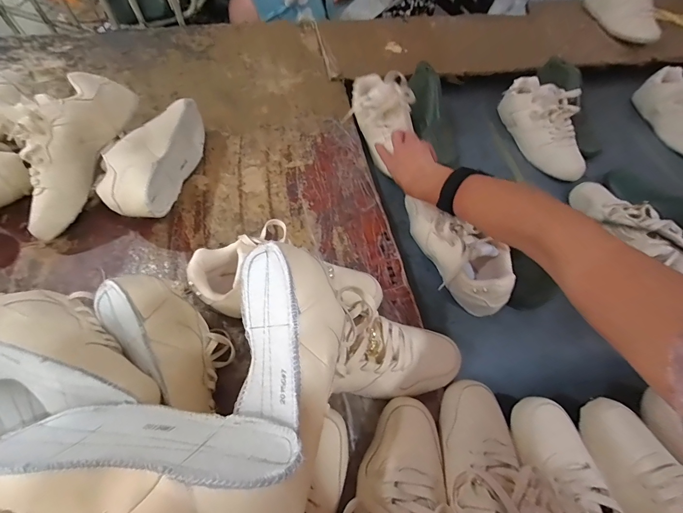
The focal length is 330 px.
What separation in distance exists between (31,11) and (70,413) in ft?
4.416

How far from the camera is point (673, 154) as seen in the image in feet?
2.396

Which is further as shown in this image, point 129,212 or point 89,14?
point 89,14

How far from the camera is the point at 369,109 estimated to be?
2.119 feet

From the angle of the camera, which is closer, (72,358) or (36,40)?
(72,358)

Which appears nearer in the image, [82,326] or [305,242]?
[82,326]

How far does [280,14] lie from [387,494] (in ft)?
4.045

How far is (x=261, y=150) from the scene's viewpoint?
0.628m

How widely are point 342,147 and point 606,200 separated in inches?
19.72

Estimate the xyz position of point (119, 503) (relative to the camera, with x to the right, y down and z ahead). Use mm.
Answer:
(-146, 162, 214)

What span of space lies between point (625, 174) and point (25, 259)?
1.072 m

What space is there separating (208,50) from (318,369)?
837mm

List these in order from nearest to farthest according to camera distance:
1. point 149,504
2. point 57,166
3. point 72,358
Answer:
point 149,504
point 72,358
point 57,166

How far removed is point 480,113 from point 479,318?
537 mm

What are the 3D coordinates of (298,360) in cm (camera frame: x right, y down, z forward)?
(-3.4, 8.3, 26.2)

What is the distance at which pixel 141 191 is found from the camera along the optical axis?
17.73 inches

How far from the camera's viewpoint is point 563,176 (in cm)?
70.3

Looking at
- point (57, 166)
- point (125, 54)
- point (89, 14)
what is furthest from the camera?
point (89, 14)

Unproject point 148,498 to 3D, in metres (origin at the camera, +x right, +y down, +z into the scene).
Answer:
(-0.122, 0.153, 0.207)

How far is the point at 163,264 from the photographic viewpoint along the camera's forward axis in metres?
0.487

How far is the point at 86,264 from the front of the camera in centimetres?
48.9

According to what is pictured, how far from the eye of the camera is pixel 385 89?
0.638m

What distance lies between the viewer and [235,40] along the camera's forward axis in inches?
32.23
